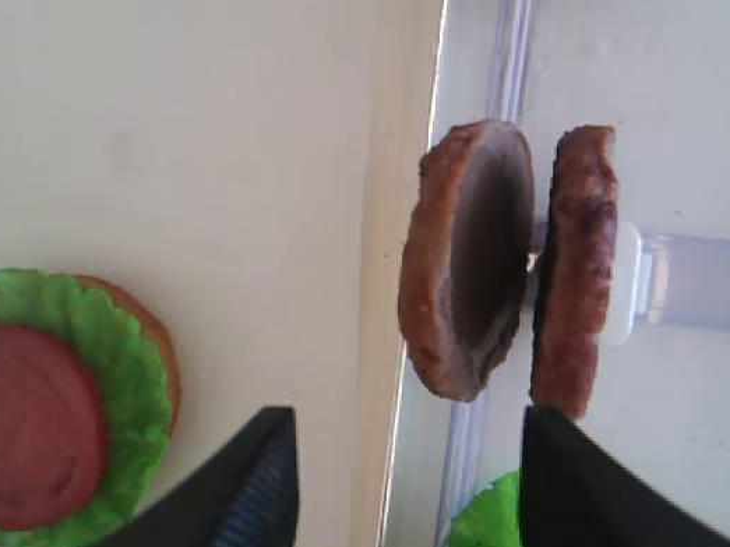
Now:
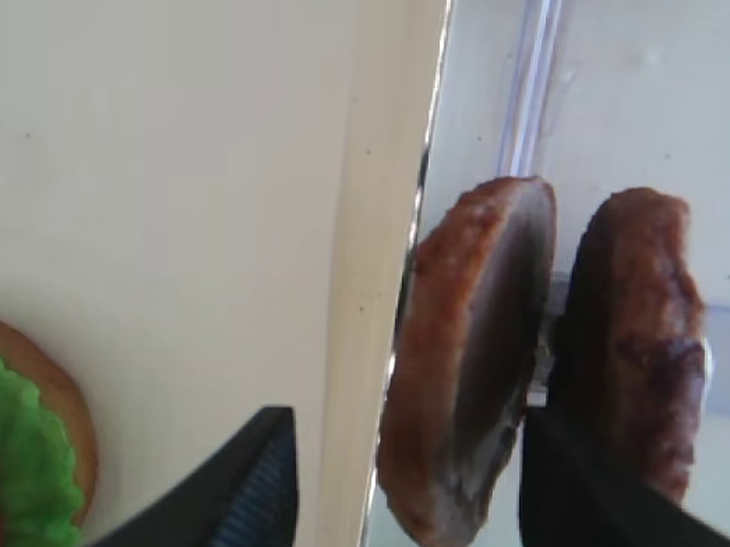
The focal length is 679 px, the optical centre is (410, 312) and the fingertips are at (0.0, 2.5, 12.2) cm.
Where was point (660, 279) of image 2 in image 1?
[587, 165]
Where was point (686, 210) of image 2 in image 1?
[611, 131]
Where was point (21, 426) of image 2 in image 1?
[125, 352]
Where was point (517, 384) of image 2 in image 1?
[506, 294]
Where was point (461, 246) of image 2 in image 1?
[450, 152]
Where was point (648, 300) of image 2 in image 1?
[578, 178]
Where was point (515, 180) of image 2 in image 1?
[491, 120]
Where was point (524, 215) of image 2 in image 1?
[500, 146]
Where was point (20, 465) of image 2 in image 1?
[123, 385]
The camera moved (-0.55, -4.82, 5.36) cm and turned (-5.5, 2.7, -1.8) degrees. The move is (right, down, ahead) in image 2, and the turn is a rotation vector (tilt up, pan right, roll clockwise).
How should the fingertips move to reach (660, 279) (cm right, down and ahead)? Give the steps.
In image 1: (587, 165)
Lens distortion: small
Without the rotation = (587, 165) rotated by (5.5, -2.7, 1.8) degrees = (563, 102)
Disparity in y = 102 - 279 = -177 px
Pixels from centre = 102 - 312 = -210 px
Depth = (focal length * move down - pixels from centre * move ahead) / disparity = (679 * (-4.82) - (-210) * 5.36) / (-177) = (-3272.78 - (-1125.6)) / (-177) = -2147.18 / (-177) = 12.1 cm
Right of the camera = (x - centre x) * depth / focal length = (660 - 410) * 12.1 / 679 = 4.5 cm
Down from the camera = (y - centre y) * depth / focal length = (279 - 312) * 12.1 / 679 = -0.6 cm
From the fingertips = (right, down, depth) - fingertips = (4.5, -0.6, 12.1) - (0.0, 2.5, 12.2) = (4.5, -3.1, -0.1) cm
Would closing now pinch that exact spot? no
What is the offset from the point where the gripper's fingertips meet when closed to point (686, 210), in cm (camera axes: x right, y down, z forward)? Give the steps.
In image 1: (611, 131)
Lens distortion: small
Without the rotation = (611, 131) rotated by (5.5, -2.7, 1.8) degrees = (589, 68)
Disparity in y = 68 - 210 = -142 px
Pixels from centre = 68 - 312 = -244 px
Depth = (focal length * move down - pixels from centre * move ahead) / disparity = (679 * (-4.82) - (-244) * 5.36) / (-142) = (-3272.78 - (-1307.84)) / (-142) = -1964.94 / (-142) = 13.8 cm
Right of the camera = (x - centre x) * depth / focal length = (686 - 410) * 13.8 / 679 = 5.6 cm
Down from the camera = (y - centre y) * depth / focal length = (210 - 312) * 13.8 / 679 = -2.1 cm
From the fingertips = (right, down, depth) - fingertips = (5.6, -2.1, 13.8) - (0.0, 2.5, 12.2) = (5.6, -4.6, 1.6) cm
Would closing now pinch that exact spot? no
